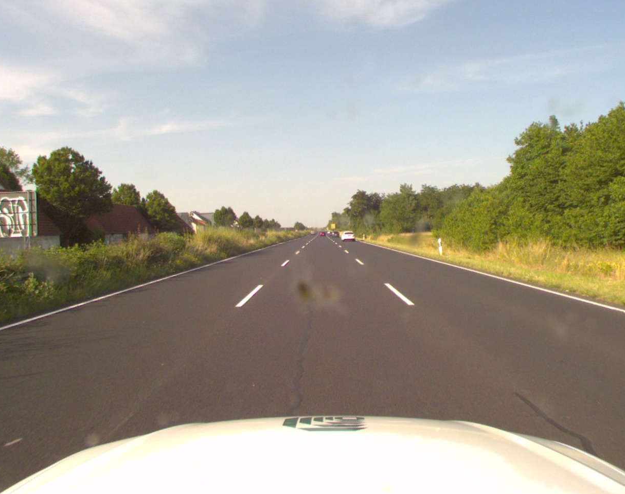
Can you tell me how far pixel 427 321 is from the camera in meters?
8.35

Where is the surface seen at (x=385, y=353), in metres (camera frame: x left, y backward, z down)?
(-0.91, -6.25, 1.30)

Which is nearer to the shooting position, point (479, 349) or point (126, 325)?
point (479, 349)

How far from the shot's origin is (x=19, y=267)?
11225 millimetres

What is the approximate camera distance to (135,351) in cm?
652

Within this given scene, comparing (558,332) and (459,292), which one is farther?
(459,292)

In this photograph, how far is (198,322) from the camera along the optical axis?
336 inches

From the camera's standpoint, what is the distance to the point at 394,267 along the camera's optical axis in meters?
19.8

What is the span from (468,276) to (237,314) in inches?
362

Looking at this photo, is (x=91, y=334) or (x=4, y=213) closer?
(x=91, y=334)

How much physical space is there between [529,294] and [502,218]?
77.7 ft

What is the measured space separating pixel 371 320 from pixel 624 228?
78.1 ft

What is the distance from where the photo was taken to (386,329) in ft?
24.9

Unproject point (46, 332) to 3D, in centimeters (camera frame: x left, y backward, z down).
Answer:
(421, -802, 132)

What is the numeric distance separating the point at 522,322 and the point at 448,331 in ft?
5.06

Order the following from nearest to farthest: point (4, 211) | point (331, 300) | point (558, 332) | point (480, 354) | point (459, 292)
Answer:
point (480, 354) < point (558, 332) < point (331, 300) < point (459, 292) < point (4, 211)

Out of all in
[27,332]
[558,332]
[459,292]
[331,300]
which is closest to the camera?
[558,332]

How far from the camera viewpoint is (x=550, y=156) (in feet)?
128

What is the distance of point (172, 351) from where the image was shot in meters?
6.48

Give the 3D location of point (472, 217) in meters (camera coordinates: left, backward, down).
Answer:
(-12.79, -39.45, -2.31)

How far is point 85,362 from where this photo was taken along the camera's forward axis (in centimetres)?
601

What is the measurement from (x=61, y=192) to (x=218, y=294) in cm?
4049

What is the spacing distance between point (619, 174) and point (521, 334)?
97.4 feet
